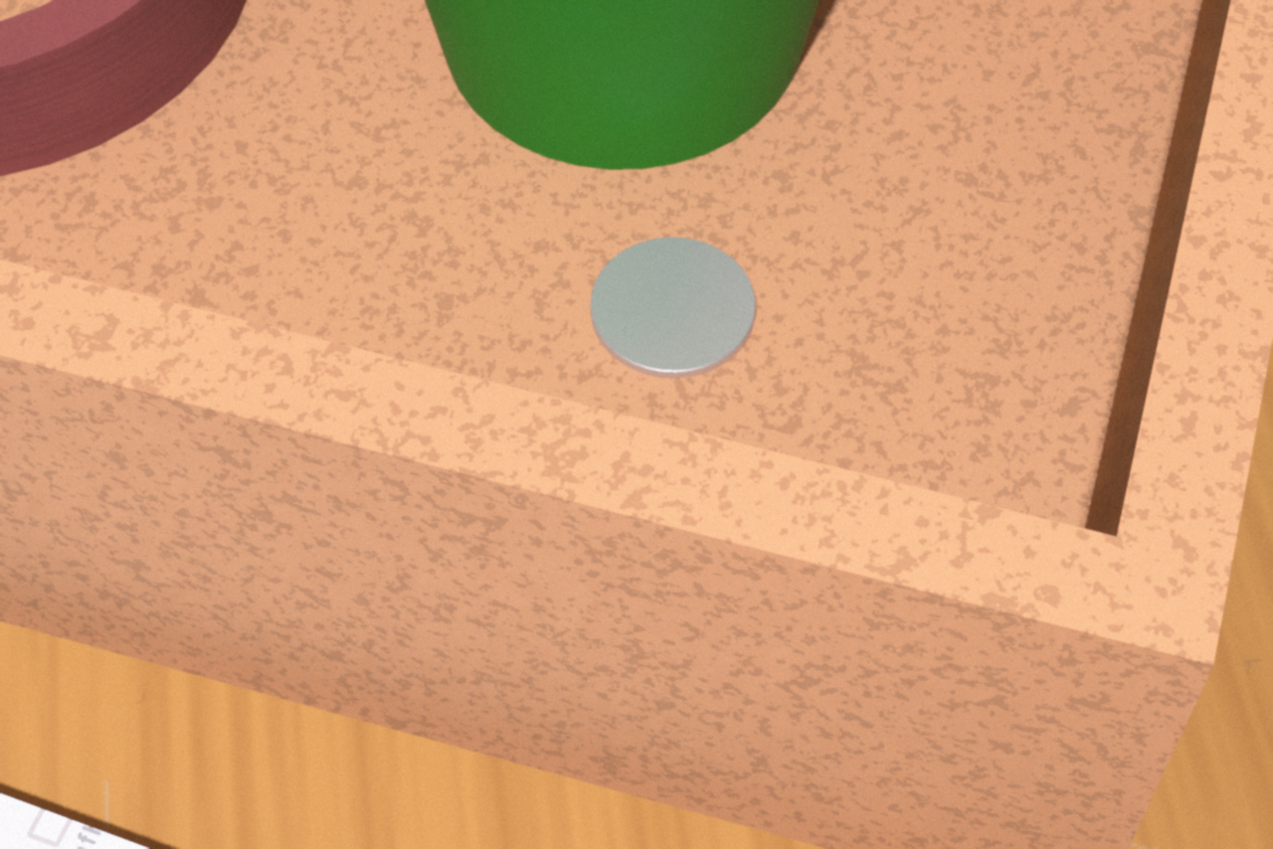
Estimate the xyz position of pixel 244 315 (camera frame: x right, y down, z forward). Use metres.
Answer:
(-0.060, -0.017, 0.349)

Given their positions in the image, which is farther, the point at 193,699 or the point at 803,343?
the point at 803,343

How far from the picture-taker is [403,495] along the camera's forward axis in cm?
25.8

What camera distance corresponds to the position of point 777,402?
1.117 feet

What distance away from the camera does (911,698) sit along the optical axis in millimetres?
263

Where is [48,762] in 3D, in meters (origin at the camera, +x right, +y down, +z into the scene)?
(-0.080, 0.046, 0.313)

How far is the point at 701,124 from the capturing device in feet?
1.170

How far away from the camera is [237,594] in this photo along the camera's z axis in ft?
0.964

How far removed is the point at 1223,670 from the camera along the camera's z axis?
32.0cm

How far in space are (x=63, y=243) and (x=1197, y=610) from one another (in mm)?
194

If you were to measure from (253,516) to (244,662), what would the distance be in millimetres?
44

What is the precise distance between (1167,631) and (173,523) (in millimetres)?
120

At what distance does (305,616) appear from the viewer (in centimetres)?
29.3

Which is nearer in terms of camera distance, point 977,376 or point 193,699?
point 193,699

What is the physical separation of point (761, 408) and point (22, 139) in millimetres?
123

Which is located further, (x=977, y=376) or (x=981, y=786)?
(x=977, y=376)

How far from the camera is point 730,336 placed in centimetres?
34.5
